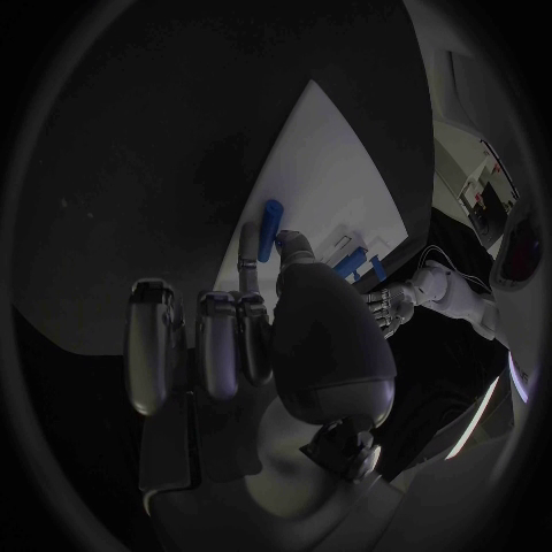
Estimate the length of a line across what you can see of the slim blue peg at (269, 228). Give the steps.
True size ≈ 5.0 cm
Opposite edges: (263, 263), (275, 201)
Size in the image = sqrt((275 - 263)^2 + (263 - 201)^2) = 63 px
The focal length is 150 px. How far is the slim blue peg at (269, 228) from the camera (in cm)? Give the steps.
Distance = focal length * true size / size in the image = 150 * 5.0 / 63 = 11.9 cm
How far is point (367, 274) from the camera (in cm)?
42.4
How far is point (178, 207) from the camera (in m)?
0.098
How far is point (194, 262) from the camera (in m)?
0.146
